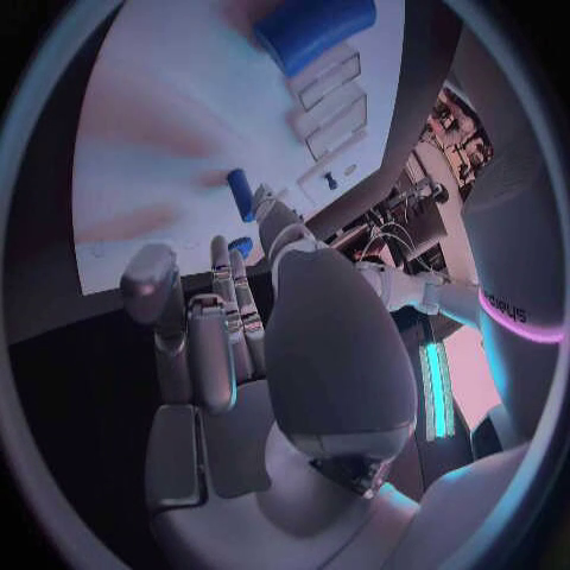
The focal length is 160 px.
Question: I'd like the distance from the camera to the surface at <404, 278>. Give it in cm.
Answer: 40.0 cm

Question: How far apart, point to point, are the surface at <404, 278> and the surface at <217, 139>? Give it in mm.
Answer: 523 mm

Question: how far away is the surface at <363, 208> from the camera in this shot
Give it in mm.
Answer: 535 mm

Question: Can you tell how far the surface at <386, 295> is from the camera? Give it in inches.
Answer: 14.6 in

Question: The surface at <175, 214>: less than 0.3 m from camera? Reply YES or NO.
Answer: YES

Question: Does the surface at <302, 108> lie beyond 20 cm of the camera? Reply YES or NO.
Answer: NO

